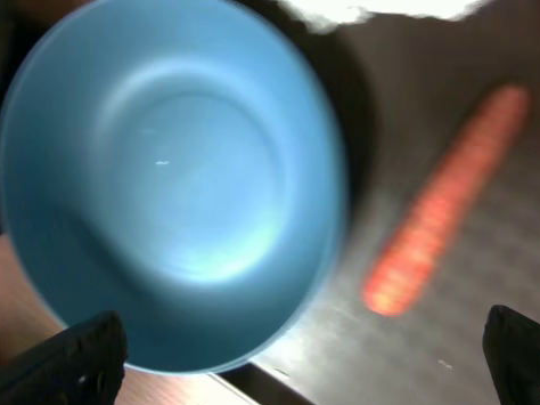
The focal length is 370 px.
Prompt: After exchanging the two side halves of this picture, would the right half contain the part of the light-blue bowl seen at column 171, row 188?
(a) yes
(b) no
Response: a

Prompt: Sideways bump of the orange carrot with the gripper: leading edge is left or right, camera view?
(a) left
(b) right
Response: b

